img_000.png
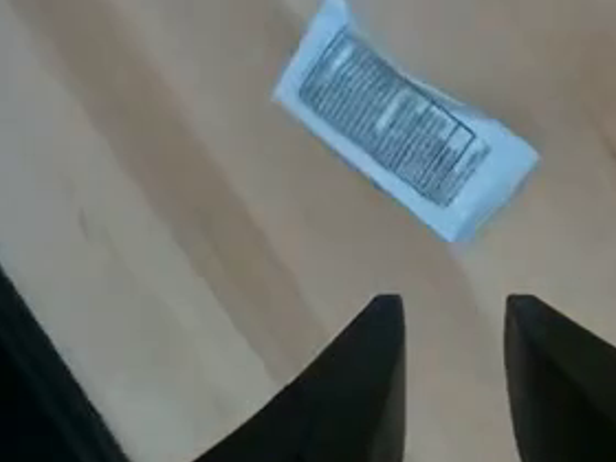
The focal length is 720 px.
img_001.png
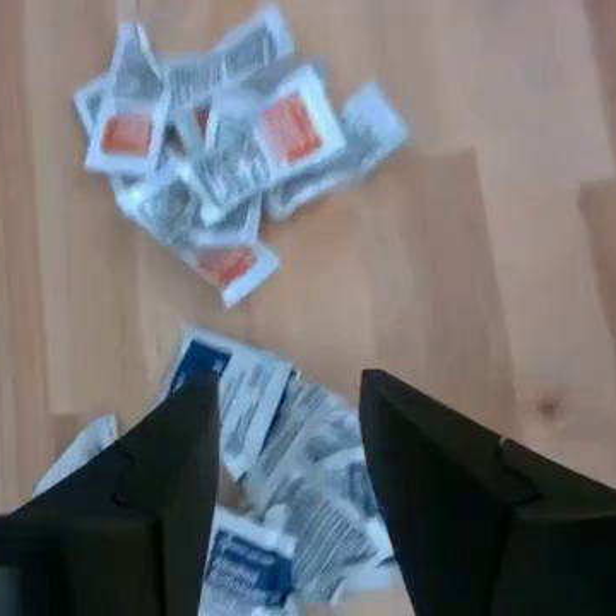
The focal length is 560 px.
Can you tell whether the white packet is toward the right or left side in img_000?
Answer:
Right
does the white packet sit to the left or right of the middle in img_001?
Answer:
Left
